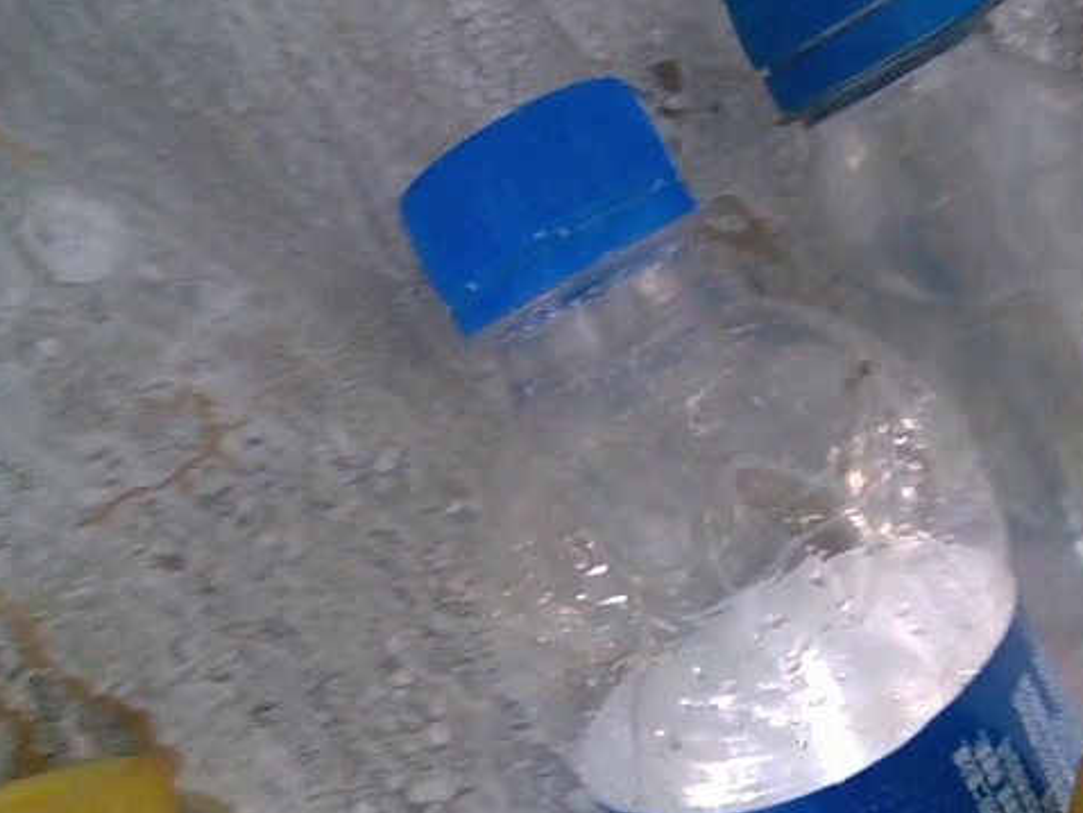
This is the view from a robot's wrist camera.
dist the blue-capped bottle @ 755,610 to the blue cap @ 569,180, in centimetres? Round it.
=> 5 centimetres.
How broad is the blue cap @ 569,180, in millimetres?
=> 17 millimetres.
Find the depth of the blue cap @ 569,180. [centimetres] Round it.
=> 9 centimetres.
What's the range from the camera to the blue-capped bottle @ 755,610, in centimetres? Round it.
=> 9 centimetres.
